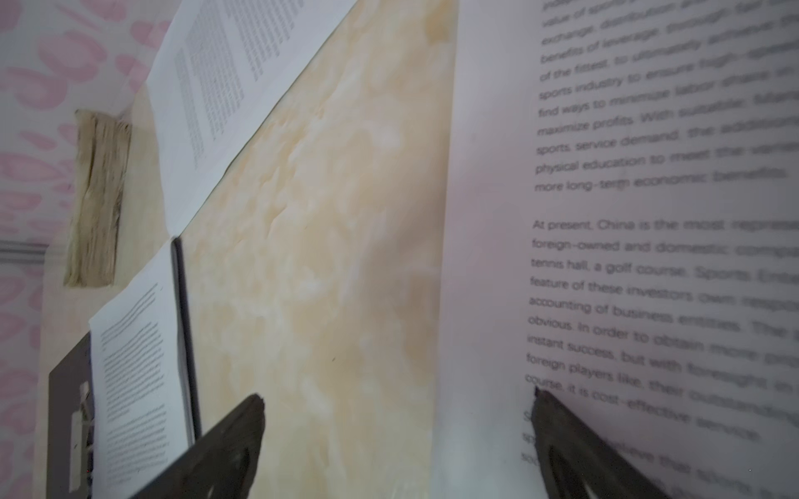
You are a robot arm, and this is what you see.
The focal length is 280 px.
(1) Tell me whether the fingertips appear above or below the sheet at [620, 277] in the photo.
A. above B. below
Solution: B
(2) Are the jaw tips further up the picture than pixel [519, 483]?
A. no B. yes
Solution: B
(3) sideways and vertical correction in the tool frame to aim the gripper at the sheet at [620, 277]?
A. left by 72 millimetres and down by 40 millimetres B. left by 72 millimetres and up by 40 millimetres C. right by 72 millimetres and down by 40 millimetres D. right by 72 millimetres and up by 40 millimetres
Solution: D
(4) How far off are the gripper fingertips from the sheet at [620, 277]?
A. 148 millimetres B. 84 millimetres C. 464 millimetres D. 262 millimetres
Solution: B
